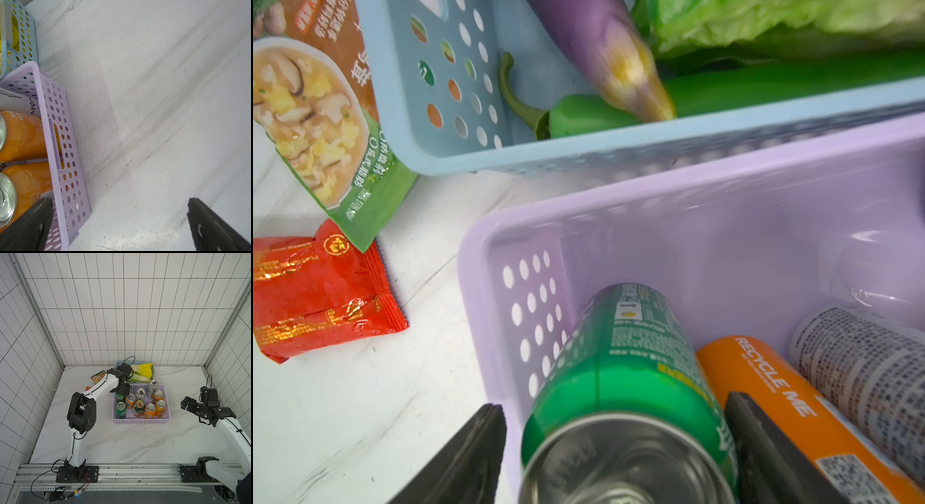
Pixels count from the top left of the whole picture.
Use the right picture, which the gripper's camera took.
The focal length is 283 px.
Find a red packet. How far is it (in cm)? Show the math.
Location: (311, 293)
Endpoints: (304, 237), (333, 344)
Apparent span = √((333 - 304)² + (344 - 237)²) = 111 px
Actual span ≈ 6.8 cm
Depth = focal length × actual span / apparent span = 283 × 6.8 / 111 = 17.3 cm
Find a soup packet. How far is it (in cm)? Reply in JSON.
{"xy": [311, 109], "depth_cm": 16.6}
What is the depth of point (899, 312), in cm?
16.0
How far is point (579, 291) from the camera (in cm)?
17.7
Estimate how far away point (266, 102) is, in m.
0.17
